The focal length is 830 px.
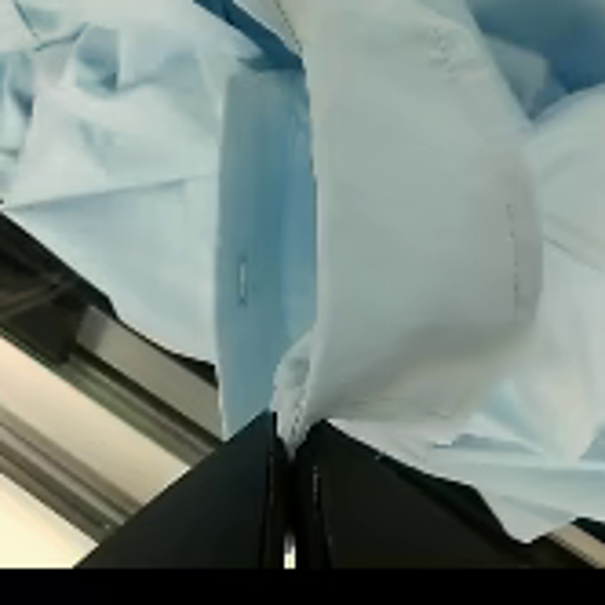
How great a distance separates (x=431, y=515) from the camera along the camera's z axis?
0.12 m

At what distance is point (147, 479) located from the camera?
45.3cm

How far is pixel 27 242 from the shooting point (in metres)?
0.44

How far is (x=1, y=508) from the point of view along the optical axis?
483 mm

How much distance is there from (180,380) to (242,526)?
0.33 metres

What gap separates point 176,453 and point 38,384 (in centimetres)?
9.0

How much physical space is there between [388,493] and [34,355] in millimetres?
370

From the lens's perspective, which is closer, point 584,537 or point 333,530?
point 333,530

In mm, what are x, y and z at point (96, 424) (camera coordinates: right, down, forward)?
(-114, 68, 456)

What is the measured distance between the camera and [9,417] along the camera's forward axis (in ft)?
1.54

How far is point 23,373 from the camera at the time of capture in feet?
1.52

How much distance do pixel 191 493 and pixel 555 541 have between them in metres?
0.32

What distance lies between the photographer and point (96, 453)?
0.46 meters

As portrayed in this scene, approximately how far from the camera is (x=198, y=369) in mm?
433

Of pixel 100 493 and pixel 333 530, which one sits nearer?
pixel 333 530

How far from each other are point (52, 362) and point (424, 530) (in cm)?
37.7

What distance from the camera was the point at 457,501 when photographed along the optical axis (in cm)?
39.9

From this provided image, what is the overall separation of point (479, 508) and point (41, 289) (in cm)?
25.2

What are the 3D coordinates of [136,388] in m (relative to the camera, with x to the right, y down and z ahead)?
(-0.090, 0.046, 0.446)

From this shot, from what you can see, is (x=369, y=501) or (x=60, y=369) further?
(x=60, y=369)

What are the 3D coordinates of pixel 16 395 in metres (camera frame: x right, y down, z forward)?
(-0.164, 0.053, 0.466)
